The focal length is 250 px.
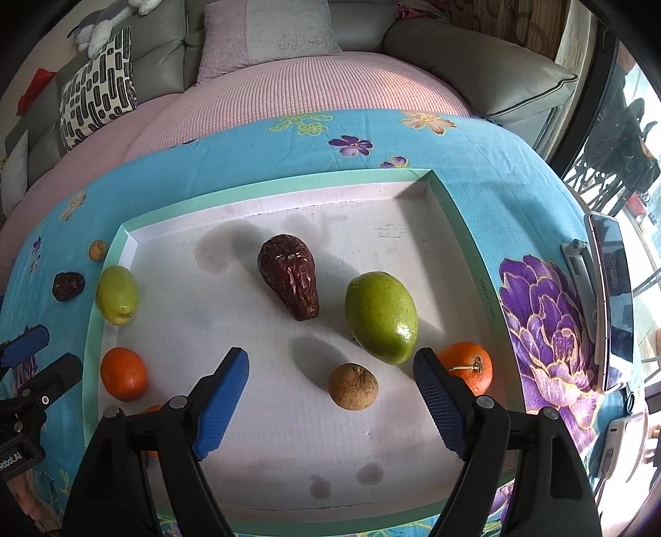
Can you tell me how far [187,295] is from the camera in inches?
6.63

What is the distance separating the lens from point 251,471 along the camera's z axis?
11.6cm

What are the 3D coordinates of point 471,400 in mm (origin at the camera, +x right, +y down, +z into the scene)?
(50, 40, 72)

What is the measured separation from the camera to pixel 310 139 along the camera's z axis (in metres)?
0.253

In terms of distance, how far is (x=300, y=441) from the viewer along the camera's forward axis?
0.125 m

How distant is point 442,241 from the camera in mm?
178

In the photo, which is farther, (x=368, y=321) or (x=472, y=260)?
(x=472, y=260)

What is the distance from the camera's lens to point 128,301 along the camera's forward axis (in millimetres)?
144

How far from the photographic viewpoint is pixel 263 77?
1.254 feet

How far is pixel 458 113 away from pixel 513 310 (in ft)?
1.287

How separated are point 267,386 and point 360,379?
5.7cm

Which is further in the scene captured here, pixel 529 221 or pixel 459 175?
pixel 459 175

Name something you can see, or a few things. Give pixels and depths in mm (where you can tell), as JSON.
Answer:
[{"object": "stand", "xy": [582, 282]}, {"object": "small green fruit", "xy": [117, 294], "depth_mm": 137}, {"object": "brown longan", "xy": [353, 386], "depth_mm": 118}, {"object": "big green fruit", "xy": [382, 316], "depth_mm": 123}, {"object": "dark date", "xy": [290, 281], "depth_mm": 145}]

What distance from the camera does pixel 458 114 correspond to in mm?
339

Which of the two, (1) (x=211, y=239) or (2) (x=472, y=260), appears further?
(1) (x=211, y=239)

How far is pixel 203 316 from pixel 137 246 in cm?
12.2

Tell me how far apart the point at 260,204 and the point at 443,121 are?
287 mm

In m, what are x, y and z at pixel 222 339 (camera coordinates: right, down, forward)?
(-0.070, 0.036, 0.153)
